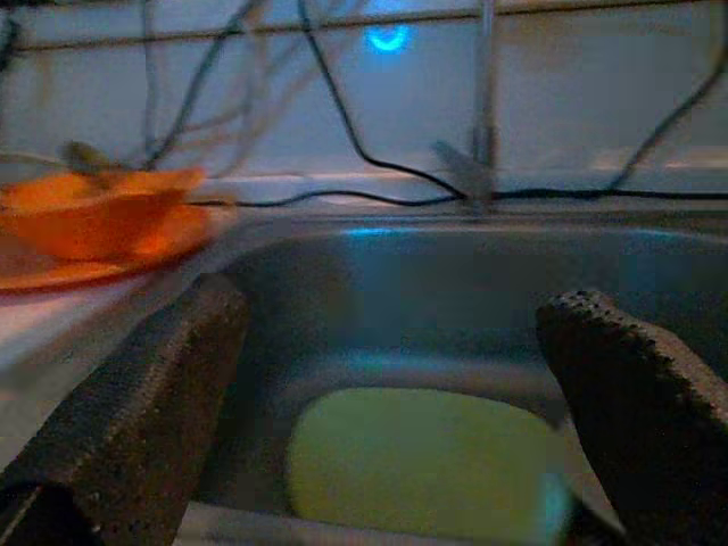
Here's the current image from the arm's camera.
[request] Give me the range from the camera to the green plate at pixel x=414, y=460. Measure in cm. Reply in plain English.
[reply] The distance between the lens and the green plate at pixel x=414, y=460 is 37.0cm.
[request] Let me check the distance from the faucet at pixel x=486, y=102 to the green plate at pixel x=414, y=460. Measure in cm. Reply in plain English.
[reply] In the real scene, the faucet at pixel x=486, y=102 and the green plate at pixel x=414, y=460 are separated by 34.8cm, point to point.
[request] distance camera pixel x=668, y=428
Measure in cm. Reply in plain English.
[reply] The camera sees pixel x=668, y=428 at a depth of 6.4cm.
